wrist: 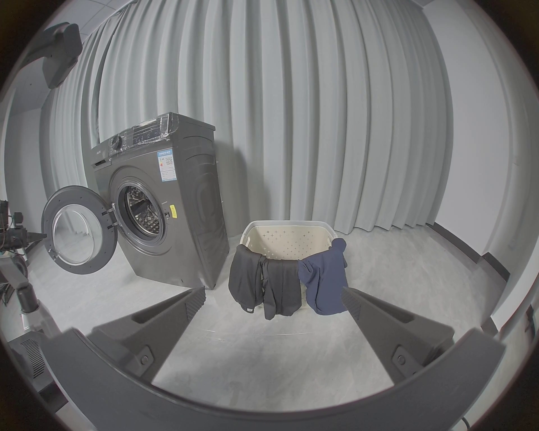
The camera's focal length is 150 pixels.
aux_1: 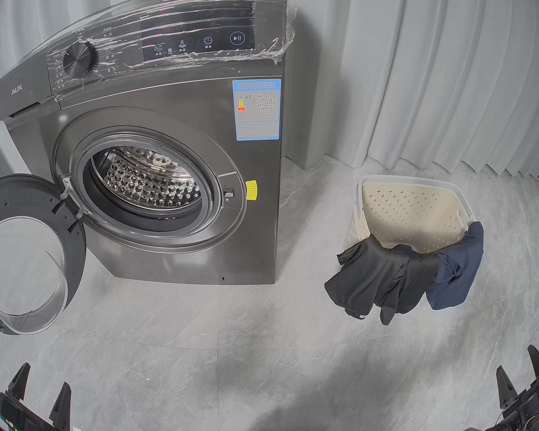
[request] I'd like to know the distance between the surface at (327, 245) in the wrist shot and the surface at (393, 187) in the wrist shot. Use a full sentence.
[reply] Measured in 3D, the distance from the surface at (327, 245) in the wrist shot to the surface at (393, 187) in the wrist shot is 0.968m.
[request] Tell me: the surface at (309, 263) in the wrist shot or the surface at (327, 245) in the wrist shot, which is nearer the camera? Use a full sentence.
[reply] Looking at the surface at (309, 263) in the wrist shot and the surface at (327, 245) in the wrist shot, the camera sits closer to the surface at (309, 263) in the wrist shot.
